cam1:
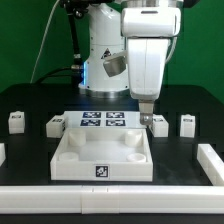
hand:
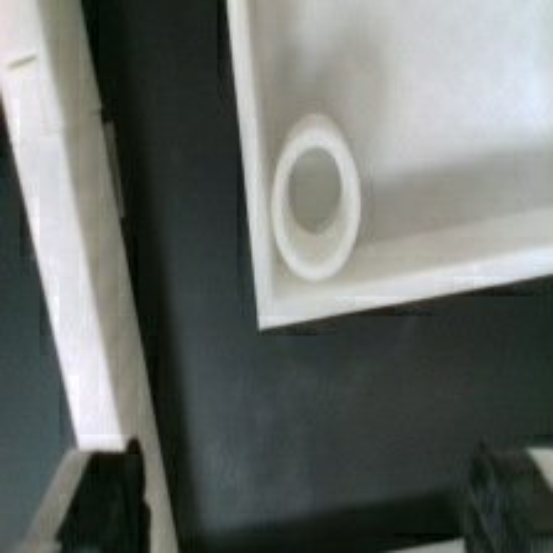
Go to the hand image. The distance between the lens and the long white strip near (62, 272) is 15.5 centimeters.
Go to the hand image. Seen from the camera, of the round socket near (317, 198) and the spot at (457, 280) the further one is the round socket near (317, 198).
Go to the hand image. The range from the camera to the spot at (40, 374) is 19.9 centimeters.
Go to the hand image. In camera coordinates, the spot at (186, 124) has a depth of 16.7 centimeters.
